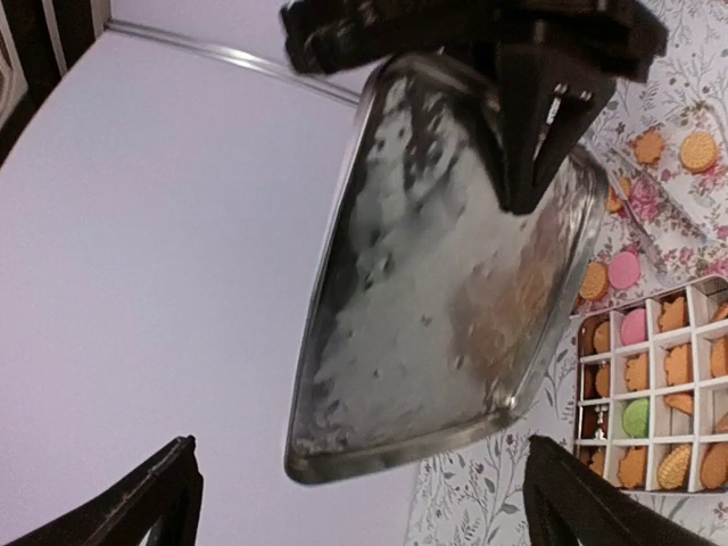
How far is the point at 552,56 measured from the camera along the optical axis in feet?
0.358

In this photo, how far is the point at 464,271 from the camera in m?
0.171

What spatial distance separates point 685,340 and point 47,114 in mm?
1079

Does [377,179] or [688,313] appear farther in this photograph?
[688,313]

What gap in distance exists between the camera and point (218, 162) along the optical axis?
0.707 metres

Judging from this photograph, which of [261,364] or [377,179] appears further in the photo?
[261,364]

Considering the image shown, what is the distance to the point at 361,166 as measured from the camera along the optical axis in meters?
0.130

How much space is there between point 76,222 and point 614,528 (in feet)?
2.521

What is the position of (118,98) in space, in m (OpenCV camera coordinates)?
(-0.515, -0.361, 0.663)

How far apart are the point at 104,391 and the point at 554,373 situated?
66.5 cm

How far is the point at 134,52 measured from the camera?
70.9cm

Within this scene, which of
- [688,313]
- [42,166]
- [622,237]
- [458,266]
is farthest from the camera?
[42,166]

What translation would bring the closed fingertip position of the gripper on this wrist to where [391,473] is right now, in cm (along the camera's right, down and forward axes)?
(5.6, 32.1, 54.1)

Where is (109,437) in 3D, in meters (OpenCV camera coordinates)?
(-0.398, 0.269, 0.487)

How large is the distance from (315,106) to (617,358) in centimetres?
78.3

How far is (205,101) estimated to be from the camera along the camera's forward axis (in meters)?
0.736

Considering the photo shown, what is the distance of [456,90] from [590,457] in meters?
0.365

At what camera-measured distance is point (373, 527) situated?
58.9 centimetres

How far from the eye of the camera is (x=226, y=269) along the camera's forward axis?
651 millimetres

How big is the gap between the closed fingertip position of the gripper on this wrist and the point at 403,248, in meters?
0.084

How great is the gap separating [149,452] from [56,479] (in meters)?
0.180

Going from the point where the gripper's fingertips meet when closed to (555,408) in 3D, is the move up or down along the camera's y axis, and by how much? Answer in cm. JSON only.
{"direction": "down", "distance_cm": 12.4}

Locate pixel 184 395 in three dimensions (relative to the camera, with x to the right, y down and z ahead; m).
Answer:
(-0.283, 0.205, 0.558)

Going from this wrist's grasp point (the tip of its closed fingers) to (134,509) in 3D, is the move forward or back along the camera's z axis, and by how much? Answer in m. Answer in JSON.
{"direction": "back", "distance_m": 0.034}

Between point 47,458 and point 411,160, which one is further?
point 47,458

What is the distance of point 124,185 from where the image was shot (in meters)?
0.620

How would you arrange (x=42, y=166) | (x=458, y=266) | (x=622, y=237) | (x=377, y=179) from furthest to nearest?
(x=42, y=166) > (x=622, y=237) > (x=458, y=266) > (x=377, y=179)
